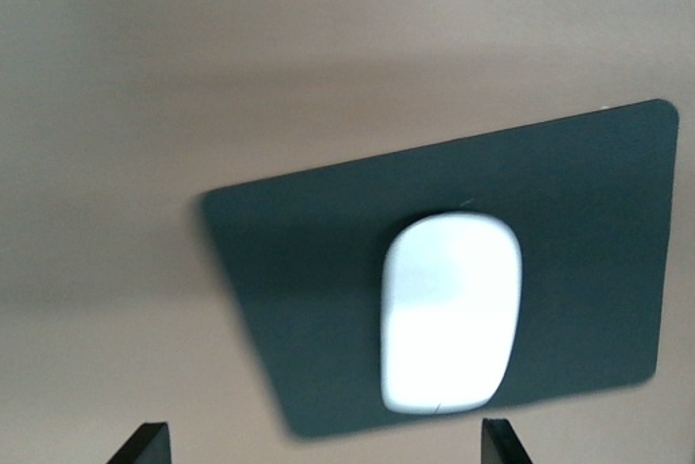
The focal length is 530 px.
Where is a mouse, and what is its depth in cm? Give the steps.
Pixel: (453, 273)
Opposite edges: (381, 313), (518, 313)
Size in the image = 518 - 381 = 137 px
Real size ≈ 6.3 cm
Distance from the camera = focal length · real size / size in the image = 530 · 6.3 / 137 = 24.4 cm
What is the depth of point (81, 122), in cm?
20.8
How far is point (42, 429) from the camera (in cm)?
28.8
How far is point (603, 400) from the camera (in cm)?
29.4
